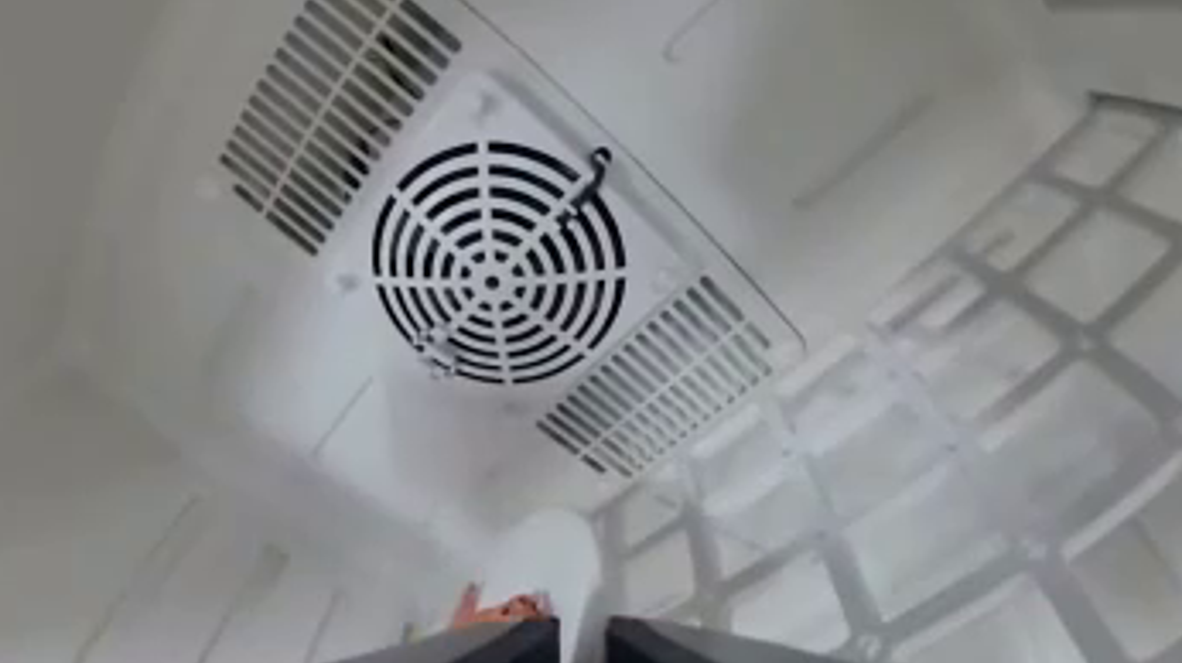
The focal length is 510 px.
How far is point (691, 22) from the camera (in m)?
0.121
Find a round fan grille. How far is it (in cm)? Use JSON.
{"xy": [500, 281], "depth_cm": 15.1}
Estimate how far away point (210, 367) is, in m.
0.185
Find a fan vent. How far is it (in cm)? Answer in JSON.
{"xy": [363, 49], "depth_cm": 12.7}
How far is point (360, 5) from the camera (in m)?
0.121
